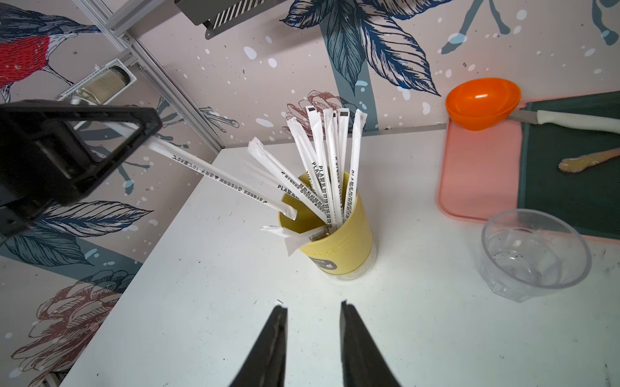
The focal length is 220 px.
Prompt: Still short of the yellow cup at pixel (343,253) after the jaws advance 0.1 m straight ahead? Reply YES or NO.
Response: YES

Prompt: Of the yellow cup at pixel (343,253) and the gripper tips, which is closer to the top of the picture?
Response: the yellow cup at pixel (343,253)

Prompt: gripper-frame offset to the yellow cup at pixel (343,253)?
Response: right by 0.04 m, down by 0.11 m, forward by 0.16 m

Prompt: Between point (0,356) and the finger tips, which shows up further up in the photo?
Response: the finger tips

